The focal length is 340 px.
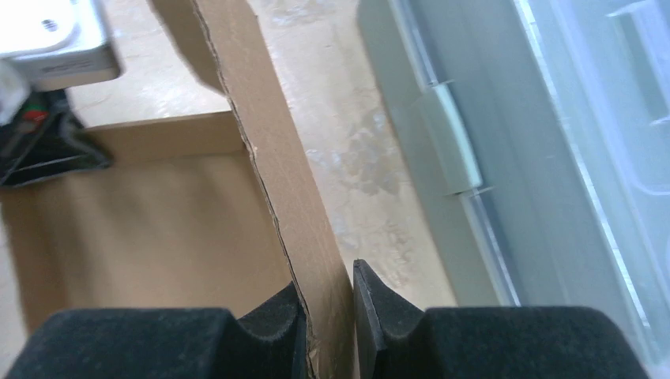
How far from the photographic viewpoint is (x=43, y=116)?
186 mm

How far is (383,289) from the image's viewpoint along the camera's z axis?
10.1 centimetres

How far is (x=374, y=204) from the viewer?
1.282 ft

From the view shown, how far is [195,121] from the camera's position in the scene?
0.287 meters

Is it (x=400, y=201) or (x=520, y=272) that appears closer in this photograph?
(x=520, y=272)

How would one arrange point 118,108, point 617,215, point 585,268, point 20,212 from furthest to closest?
1. point 118,108
2. point 20,212
3. point 585,268
4. point 617,215

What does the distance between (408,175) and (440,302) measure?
0.151 metres

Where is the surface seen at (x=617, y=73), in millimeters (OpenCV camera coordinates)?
(181, -80, 222)

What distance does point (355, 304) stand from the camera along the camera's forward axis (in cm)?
11.1

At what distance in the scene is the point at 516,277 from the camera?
0.295 metres

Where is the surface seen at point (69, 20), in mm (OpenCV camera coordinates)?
(-124, -79, 155)

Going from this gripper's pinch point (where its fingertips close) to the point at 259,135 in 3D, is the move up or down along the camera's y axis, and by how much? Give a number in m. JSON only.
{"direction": "up", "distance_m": 0.043}

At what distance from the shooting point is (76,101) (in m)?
0.331

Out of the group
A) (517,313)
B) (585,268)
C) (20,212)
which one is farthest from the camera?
(20,212)

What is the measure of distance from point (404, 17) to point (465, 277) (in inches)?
10.06

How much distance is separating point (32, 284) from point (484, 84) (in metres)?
0.388

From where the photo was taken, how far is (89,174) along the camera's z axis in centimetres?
31.5

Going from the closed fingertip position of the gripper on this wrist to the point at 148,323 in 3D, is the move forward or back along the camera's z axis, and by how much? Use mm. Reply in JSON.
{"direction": "back", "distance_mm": 115}

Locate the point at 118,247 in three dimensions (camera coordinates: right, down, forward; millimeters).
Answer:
(-206, 49, 314)

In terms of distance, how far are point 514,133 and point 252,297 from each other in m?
0.275

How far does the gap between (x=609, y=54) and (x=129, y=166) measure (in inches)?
15.65

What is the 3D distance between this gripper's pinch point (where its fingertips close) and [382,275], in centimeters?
24.7

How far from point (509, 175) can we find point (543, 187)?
0.101ft

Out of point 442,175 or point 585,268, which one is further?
point 442,175

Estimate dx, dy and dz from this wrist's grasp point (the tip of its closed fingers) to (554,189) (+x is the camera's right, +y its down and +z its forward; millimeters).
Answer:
(152, -29, 92)

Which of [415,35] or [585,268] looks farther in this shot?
[415,35]

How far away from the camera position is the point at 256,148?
0.097m
